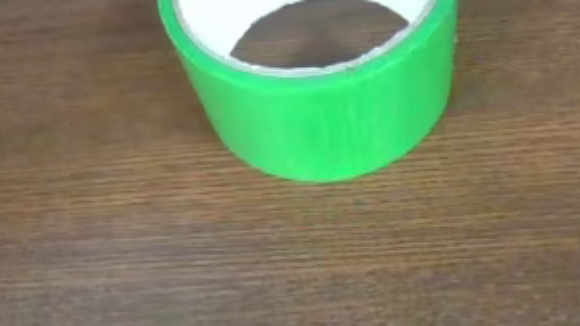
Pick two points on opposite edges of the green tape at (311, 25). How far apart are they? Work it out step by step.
True size ~ 8.1 cm
Endpoints: (165, 25), (453, 25)
Apparent size = 453 - 165 = 288 px
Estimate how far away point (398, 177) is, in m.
0.209
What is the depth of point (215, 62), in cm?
17.5
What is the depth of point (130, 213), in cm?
21.5
